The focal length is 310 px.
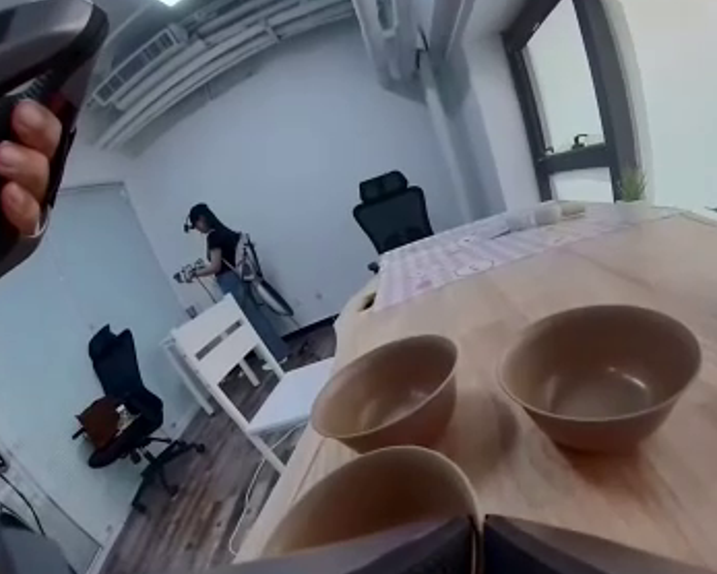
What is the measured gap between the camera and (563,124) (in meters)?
1.484

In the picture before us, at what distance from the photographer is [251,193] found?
3301mm

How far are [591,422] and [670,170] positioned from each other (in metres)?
1.265

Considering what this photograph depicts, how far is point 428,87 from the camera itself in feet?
8.003

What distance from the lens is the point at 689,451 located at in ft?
0.271

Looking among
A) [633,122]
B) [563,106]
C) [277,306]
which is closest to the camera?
[633,122]

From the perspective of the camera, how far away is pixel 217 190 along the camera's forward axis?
3347 mm

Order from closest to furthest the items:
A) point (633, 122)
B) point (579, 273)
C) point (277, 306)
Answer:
point (579, 273), point (633, 122), point (277, 306)

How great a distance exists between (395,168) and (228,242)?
63.50 inches

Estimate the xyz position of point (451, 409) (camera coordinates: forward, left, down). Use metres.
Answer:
(0.195, -0.060, 0.083)

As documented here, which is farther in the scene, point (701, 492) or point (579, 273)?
point (579, 273)

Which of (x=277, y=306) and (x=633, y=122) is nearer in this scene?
(x=633, y=122)

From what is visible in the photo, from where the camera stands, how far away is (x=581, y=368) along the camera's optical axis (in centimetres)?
17.0

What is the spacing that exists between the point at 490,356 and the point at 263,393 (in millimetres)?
2701

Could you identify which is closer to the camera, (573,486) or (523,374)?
(573,486)

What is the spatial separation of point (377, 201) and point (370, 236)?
26.1 cm

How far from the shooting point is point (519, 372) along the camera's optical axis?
17.1cm

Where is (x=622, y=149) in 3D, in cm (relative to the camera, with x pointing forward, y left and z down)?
(91.1, -94.2, -61.2)

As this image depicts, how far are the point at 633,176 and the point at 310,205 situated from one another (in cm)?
299.1

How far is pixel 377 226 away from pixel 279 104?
1731 mm

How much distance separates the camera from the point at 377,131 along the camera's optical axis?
2.942m

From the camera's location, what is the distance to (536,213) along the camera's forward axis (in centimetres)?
75.4

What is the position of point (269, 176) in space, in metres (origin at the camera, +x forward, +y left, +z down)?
(3.231, 0.885, -1.069)
